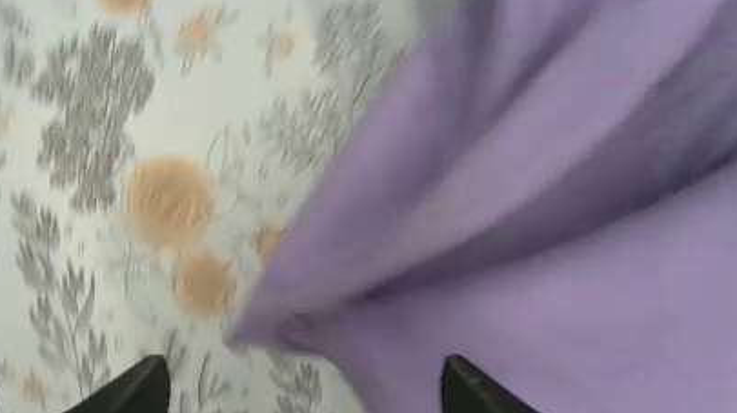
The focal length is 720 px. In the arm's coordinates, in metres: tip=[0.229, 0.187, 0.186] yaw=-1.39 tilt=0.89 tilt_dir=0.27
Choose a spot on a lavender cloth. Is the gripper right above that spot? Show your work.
Lavender cloth: at (614, 193)
Where the gripper would land: (350, 326)
Offset right in the image ≈ 0.106 m
Offset up in the image ≈ 0.055 m
Image right, in the arm's axes = (cos(yaw), sin(yaw)) = (cos(-1.39), sin(-1.39)) = (0.180, -0.984)
Image up, in the arm's axes = (-sin(yaw), cos(yaw)) = (0.984, 0.180)
Move = offset right × image right + offset up × image up = 0.106 × (0.180, -0.984) + 0.055 × (0.984, 0.180) = (0.073, -0.094) m
New position = tip + move = (0.229, 0.187) + (0.073, -0.094) = (0.302, 0.093) m
Distance to move = √(0.073² + (-0.094)²) = 0.119 m
Lined up (within 0.02 m)? 0.119 ≥ 0.02, so no
